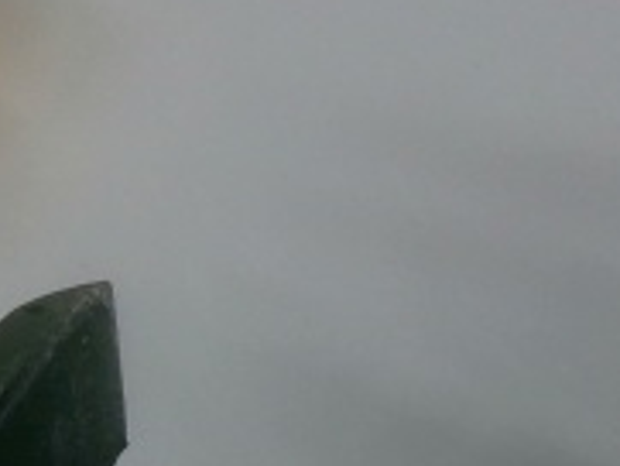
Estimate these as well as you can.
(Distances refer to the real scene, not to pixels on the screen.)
Query: Tell me the distance between the spot at pixel <32, 224> and the spot at pixel <542, 395>.
Result: Approximately 12.8 cm
Query: What's the distance from my viewpoint to the spot at pixel <549, 176>?
Result: Approximately 16.0 cm
Query: quick check: the spot at pixel <32, 224> or the spot at pixel <505, 337> closer to cam?
Result: The spot at pixel <505, 337>
Query: Which is at less depth: the spot at pixel <63, 11> or the spot at pixel <310, 49>?
Result: The spot at pixel <310, 49>
Query: How far back from the lens is the spot at pixel <542, 395>?
Result: Approximately 13.0 cm
Query: What's the camera's distance to the spot at pixel <107, 1>?
Result: Approximately 23.7 cm
Query: Distance between the spot at pixel <107, 1> and the spot at pixel <310, 49> please
Result: Approximately 7.5 cm
Query: Not the pixel distance, the real one: how far is the spot at pixel <505, 337> from the spot at pixel <549, 176>?
Result: Approximately 4.1 cm
